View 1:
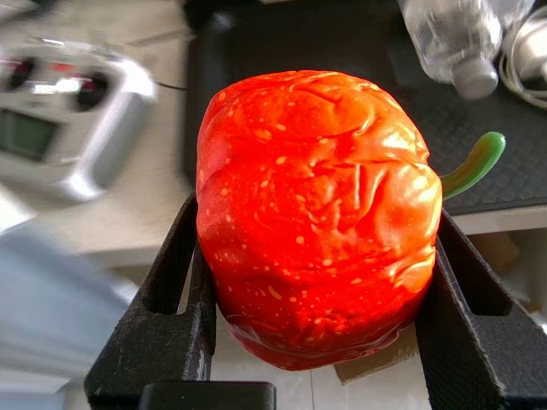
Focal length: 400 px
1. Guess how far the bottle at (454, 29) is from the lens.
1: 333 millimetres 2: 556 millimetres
1
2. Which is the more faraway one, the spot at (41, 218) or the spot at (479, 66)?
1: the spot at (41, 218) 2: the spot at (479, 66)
1
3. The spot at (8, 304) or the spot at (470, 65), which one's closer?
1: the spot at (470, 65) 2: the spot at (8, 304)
2
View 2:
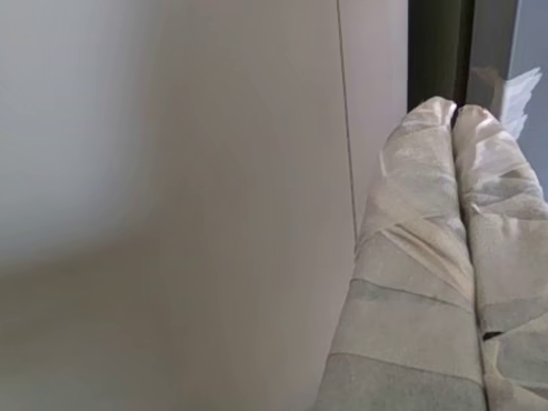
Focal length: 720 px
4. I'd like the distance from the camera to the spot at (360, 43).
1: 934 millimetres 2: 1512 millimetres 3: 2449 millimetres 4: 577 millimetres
4
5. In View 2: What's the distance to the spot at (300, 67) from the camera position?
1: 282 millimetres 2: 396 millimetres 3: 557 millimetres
3
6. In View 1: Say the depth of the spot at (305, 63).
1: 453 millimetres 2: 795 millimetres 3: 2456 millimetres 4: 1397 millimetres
1
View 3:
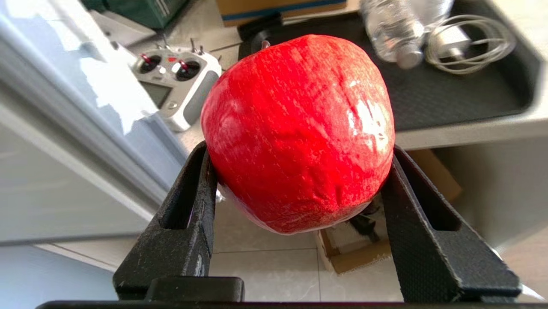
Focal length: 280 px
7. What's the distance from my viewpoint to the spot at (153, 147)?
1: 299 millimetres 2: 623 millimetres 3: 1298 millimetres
1
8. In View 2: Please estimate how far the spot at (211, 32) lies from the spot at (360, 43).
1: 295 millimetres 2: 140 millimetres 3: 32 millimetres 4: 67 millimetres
2
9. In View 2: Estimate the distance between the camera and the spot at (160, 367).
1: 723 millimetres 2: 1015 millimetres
1
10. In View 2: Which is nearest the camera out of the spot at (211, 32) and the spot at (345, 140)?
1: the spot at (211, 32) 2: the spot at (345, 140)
1
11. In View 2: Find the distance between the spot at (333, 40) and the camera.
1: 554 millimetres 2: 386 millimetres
1
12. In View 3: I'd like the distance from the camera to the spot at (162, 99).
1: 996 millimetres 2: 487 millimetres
2
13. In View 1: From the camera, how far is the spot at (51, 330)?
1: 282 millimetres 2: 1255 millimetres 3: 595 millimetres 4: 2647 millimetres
1
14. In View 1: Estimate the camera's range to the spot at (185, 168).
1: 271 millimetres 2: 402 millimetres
2
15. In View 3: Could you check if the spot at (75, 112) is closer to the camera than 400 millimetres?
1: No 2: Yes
2
